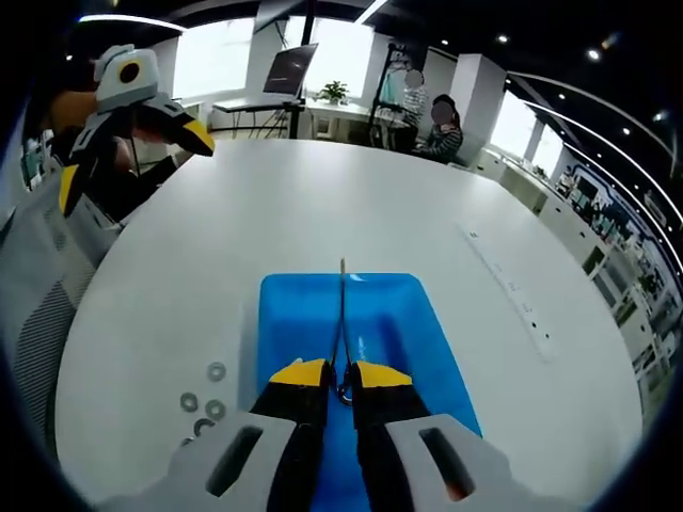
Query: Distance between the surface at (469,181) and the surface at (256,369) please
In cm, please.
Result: Approx. 80.6 cm.
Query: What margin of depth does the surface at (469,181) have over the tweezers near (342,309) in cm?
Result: Approx. 47.9 cm.
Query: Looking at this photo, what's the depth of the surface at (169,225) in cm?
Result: Approx. 24.5 cm.
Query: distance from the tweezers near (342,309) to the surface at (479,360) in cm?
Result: Approx. 15.1 cm.
